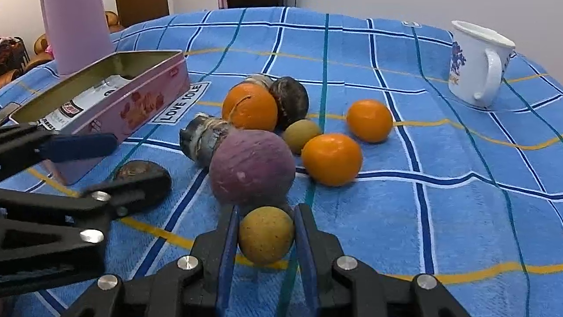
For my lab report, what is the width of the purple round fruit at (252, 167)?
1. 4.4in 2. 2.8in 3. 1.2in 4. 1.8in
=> 4
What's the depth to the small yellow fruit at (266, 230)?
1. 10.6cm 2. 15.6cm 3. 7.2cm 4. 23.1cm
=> 1
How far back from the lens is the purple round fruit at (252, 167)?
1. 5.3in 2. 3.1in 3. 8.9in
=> 1
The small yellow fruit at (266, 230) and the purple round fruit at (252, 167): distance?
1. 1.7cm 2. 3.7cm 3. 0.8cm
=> 2
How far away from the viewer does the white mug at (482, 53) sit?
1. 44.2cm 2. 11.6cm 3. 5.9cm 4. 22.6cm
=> 4
